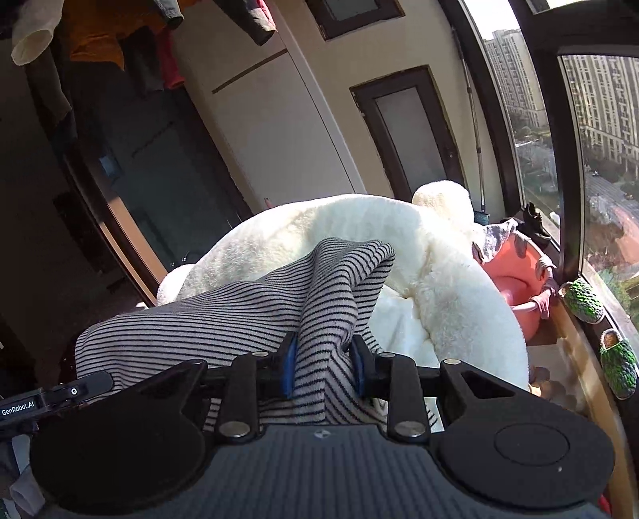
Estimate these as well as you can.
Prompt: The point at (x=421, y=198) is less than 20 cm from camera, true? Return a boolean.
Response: false

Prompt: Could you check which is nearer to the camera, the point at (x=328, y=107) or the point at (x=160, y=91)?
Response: the point at (x=160, y=91)

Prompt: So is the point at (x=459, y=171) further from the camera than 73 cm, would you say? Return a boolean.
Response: true

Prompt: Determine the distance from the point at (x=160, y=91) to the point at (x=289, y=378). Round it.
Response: ~112 cm

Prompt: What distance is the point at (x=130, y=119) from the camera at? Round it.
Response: ~141 cm

